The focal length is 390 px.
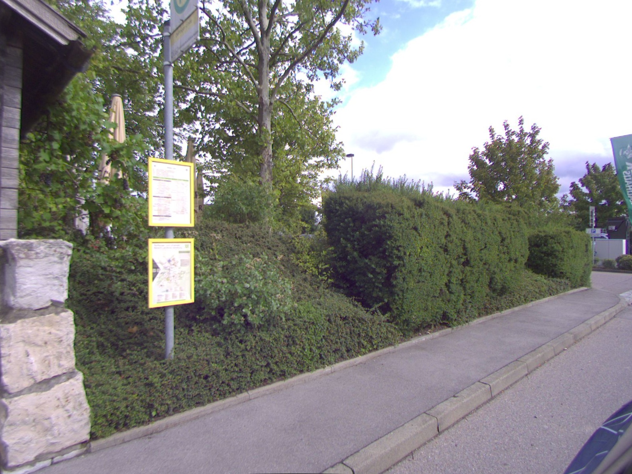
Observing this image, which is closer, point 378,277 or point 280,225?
point 378,277

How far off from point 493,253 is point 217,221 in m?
4.37

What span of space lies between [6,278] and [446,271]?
15.7 ft

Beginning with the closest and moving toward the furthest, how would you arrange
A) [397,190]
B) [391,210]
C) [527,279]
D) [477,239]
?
[391,210], [397,190], [477,239], [527,279]

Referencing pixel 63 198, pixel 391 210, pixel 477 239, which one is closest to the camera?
pixel 63 198

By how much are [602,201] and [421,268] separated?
30554 mm

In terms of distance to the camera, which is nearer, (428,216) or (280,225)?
(428,216)

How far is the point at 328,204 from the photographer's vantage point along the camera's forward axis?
5.25 meters

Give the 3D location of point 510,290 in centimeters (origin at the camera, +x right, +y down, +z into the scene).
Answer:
(371, 97, 768)

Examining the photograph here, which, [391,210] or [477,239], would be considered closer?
[391,210]

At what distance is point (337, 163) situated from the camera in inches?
511

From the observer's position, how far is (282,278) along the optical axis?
412cm

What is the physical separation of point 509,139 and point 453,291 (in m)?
18.3

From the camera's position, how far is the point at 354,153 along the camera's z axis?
33.1 metres

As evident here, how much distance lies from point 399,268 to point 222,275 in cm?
207

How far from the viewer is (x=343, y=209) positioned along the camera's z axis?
491 cm

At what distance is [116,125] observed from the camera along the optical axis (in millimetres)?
3932

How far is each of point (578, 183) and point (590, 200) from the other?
2.18 meters

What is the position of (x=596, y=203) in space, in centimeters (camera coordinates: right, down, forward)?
(2113, -243, 3066)

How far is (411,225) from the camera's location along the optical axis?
469 cm

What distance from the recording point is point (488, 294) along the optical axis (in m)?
6.65

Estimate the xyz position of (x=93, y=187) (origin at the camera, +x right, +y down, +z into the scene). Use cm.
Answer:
(-215, -46, 367)

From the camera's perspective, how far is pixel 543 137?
69.6ft
